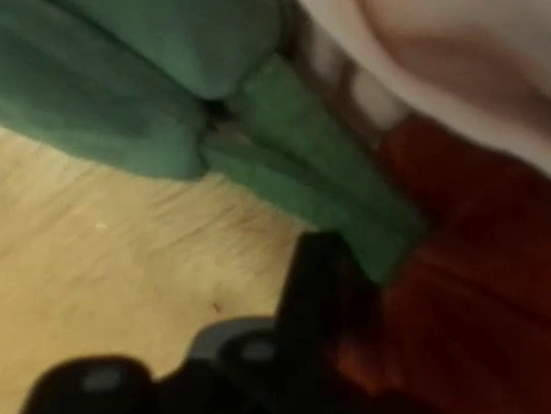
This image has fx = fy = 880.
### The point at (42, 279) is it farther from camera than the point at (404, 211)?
Yes.

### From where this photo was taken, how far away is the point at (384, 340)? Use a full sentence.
Along the camera's viewing axis, the point at (384, 340) is 15.3 cm out.

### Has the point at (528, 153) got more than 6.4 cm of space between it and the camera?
Yes.

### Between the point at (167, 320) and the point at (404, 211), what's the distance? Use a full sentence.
The segment joining the point at (167, 320) and the point at (404, 211) has a length of 7.6 cm.

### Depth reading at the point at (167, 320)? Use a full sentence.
The image puts the point at (167, 320) at a depth of 21.6 cm.

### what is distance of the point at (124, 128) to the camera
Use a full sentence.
Relative to the camera, the point at (124, 128) sits at a depth of 17.1 cm.

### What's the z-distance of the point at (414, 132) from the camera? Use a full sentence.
The point at (414, 132) lies at roughly 16.5 cm from the camera.

